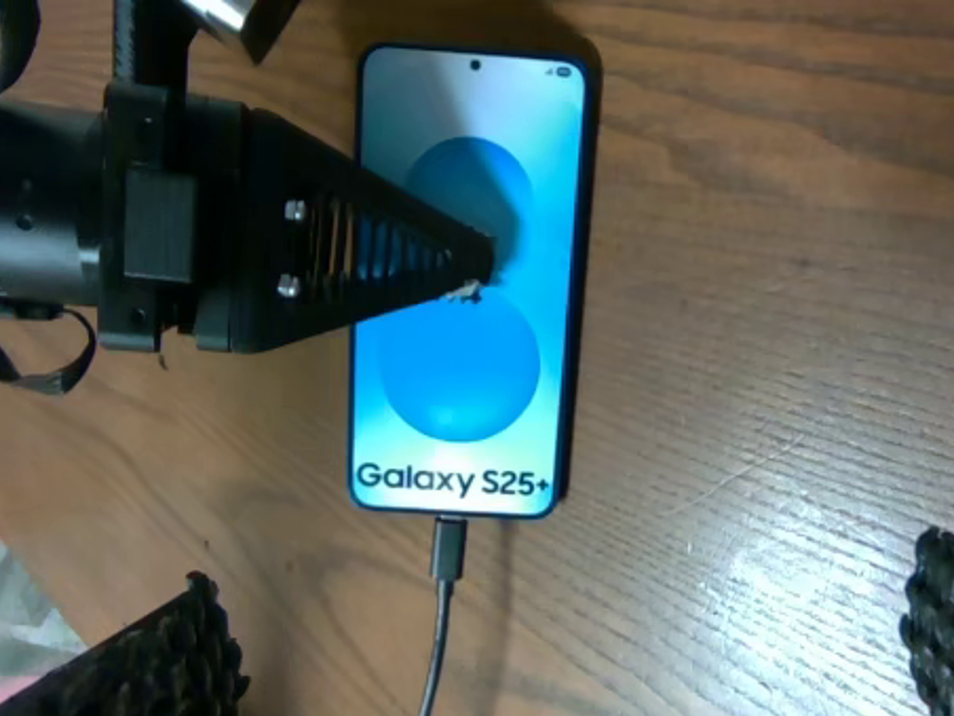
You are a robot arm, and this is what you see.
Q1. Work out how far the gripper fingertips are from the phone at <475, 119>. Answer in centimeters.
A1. 18.5

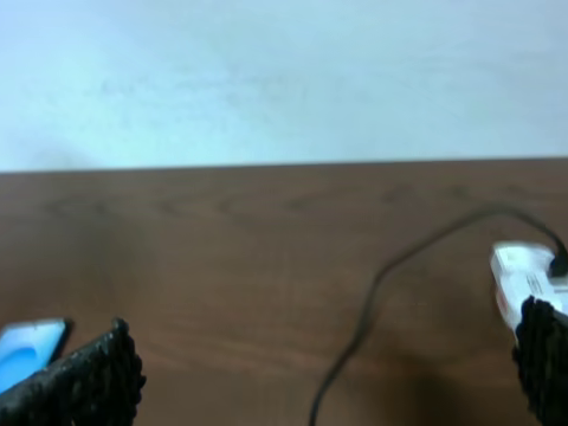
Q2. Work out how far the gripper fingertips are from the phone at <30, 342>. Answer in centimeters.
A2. 44.5

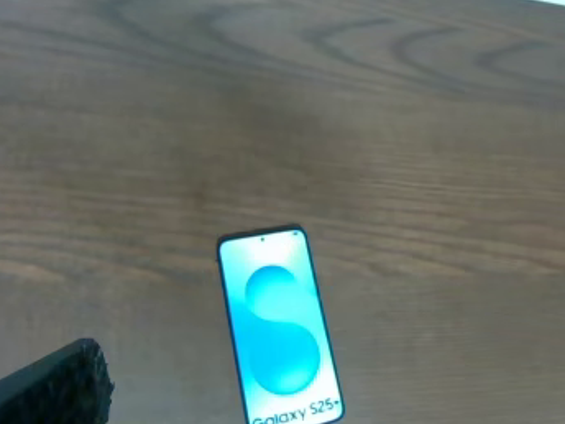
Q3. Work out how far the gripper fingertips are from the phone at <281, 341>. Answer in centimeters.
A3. 34.6

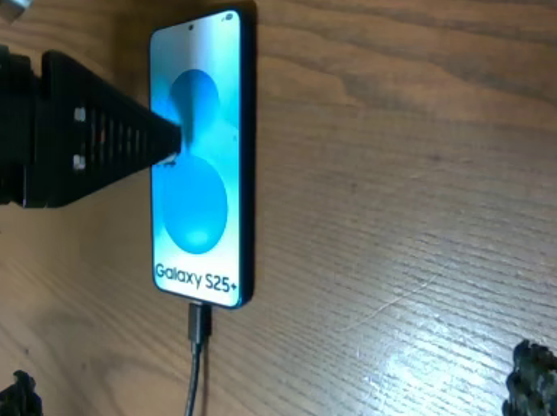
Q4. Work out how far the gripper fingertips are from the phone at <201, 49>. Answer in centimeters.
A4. 21.0

